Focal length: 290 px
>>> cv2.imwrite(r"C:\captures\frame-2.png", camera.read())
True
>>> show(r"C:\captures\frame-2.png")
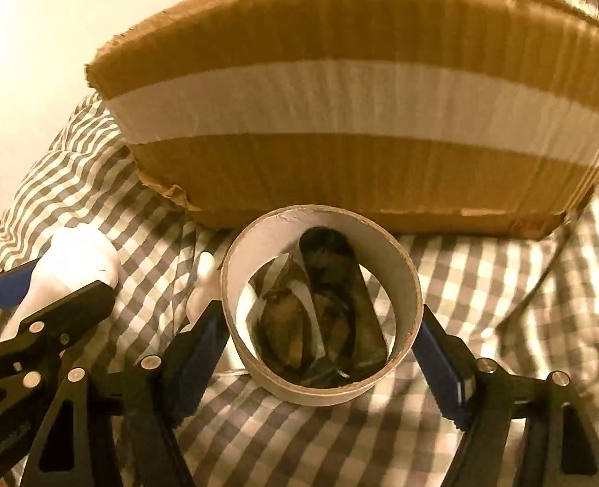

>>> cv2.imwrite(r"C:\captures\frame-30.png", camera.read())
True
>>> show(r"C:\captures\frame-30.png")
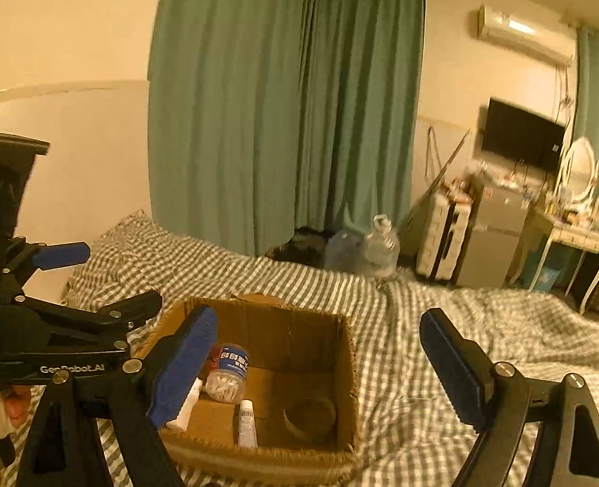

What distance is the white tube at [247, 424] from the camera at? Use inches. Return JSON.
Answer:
{"value_in": 14.3}
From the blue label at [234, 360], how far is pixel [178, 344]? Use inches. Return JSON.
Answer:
{"value_in": 14.9}
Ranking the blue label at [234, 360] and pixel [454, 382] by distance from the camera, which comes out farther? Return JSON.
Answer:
{"value": "blue label at [234, 360]"}
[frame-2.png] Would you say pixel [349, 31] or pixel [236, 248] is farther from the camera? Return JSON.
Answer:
{"value": "pixel [236, 248]"}
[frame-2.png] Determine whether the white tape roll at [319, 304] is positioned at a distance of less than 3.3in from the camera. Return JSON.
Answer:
{"value": false}
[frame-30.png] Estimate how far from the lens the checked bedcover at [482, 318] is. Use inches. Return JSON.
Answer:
{"value_in": 22.7}
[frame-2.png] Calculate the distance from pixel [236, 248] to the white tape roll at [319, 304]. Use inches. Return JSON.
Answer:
{"value_in": 1.6}
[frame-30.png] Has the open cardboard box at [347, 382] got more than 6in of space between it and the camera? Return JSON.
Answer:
{"value": true}
